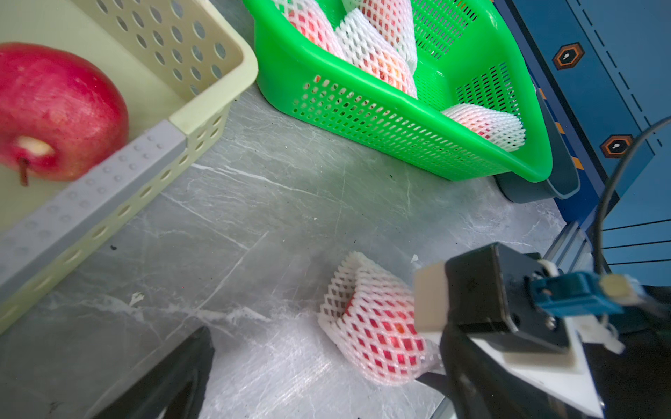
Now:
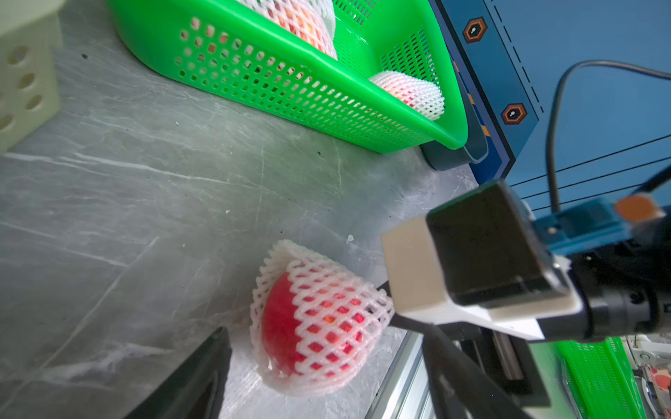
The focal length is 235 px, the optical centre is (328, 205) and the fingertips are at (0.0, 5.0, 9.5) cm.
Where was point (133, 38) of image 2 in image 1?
[266, 85]
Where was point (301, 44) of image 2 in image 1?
[392, 90]
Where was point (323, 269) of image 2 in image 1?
[383, 281]
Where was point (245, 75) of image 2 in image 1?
[342, 112]
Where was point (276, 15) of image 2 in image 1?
[370, 64]
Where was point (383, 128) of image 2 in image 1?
[456, 157]
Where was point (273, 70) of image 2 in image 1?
[365, 108]
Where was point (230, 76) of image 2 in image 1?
[330, 113]
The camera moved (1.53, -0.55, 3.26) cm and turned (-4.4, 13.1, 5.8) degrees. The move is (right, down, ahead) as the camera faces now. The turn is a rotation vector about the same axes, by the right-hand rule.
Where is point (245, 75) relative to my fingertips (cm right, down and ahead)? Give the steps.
Same point in image 1: (342, 112)
Lens distortion: small
Corrected for the turn = (342, 112) rotated by (4.4, -13.1, -5.8) degrees = (276, 90)
Disparity in x = 276 − 245 = 31 px
Pixels from centre = 276 − 328 = -52 px
Depth = (focal length × move right − pixels from centre × move ahead) / disparity = (235 × 1.53 − (-52) × 3.26) / 31 = (359.55 − (-169.52)) / 31 = 529.07 / 31 = 17.1 cm
Right of the camera ≈ -6.0 cm
Down from the camera ≈ -8.9 cm
From the fingertips = (right, down, depth) − fingertips = (-6.0, -8.9, 17.1) − (0.0, 5.0, 9.5) = (-6.0, -13.9, 7.6) cm
Between the fingers? no
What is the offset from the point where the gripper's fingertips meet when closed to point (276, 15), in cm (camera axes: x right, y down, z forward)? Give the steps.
Same point in image 1: (370, 64)
Lens distortion: small
Corrected for the turn = (370, 64) rotated by (4.4, -13.1, -5.8) degrees = (301, 38)
Disparity in x = 301 − 276 = 25 px
Pixels from centre = 301 − 328 = -27 px
Depth = (focal length × move right − pixels from centre × move ahead) / disparity = (235 × 1.53 − (-27) × 3.26) / 25 = (359.55 − (-88.02)) / 25 = 447.57 / 25 = 17.9 cm
Right of the camera ≈ -3.9 cm
Down from the camera ≈ -13.6 cm
From the fingertips = (right, down, depth) − fingertips = (-3.9, -13.6, 17.9) − (0.0, 5.0, 9.5) = (-3.9, -18.6, 8.4) cm
Between the fingers? no
